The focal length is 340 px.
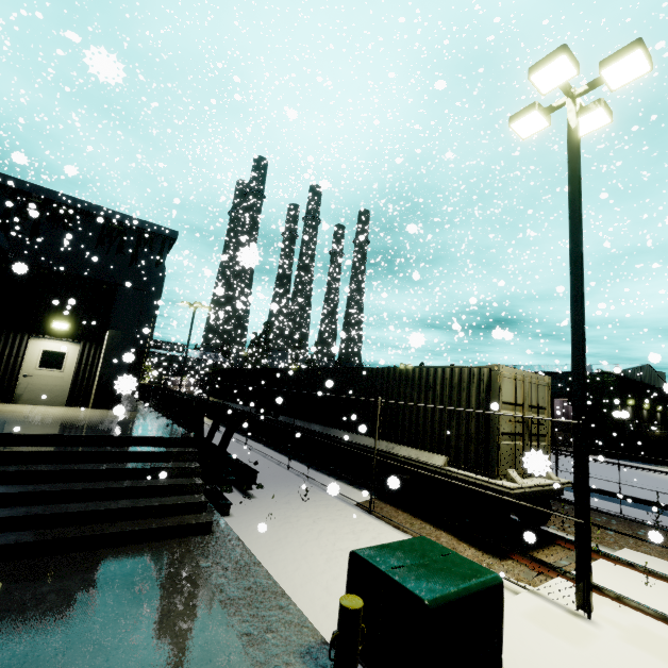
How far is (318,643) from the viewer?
427 cm

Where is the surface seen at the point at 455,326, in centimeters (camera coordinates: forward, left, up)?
(871, -313, 19)

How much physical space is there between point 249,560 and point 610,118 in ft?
38.7

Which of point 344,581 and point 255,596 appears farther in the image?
point 344,581

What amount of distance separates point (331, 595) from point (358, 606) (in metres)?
3.03

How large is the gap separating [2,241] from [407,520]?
28533 millimetres

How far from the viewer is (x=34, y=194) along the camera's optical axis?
81.4ft

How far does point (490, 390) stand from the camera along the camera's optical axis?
8253 mm

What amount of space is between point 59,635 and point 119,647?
74cm

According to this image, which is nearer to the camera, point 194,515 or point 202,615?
point 202,615

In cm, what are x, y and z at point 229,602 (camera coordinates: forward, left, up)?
(484, 148, -380)

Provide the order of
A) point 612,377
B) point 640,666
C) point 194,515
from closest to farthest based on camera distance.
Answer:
point 640,666 < point 194,515 < point 612,377

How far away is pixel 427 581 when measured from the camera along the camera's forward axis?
12.4 ft

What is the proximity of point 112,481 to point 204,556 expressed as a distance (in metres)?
2.88

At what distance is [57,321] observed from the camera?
12.9 meters

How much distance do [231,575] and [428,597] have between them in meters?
3.53

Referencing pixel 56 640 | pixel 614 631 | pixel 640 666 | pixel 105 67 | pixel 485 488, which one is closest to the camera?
pixel 105 67

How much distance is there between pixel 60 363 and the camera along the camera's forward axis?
12985mm

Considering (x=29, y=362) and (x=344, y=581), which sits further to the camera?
(x=29, y=362)

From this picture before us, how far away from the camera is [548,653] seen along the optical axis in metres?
4.38

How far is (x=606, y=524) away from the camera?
1013cm

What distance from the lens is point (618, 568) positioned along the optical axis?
23.8 ft

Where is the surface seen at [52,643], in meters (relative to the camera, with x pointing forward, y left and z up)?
(3.81, 3.12, -3.43)
